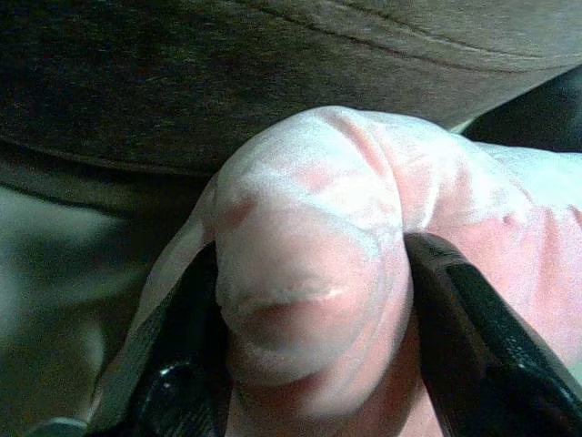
Q: I wonder if the pink fabric at [310, 264] is further away from the camera than the point at [509, 288].
A: no
Q: The point at [468, 298] closer than 5 cm to the lens?
A: no
Q: How do the point at [54, 361] and the point at [415, 324] compare, which is closer to the camera?
A: point at [415, 324]
Q: Could you tell me how far apart the pink fabric at [310, 264] and the point at [54, 361] really are? Use cm. Round it. Digits only.
A: 36
Q: The point at [513, 201] is how far from the camera? Use cm. Round it. Digits only.
A: 11
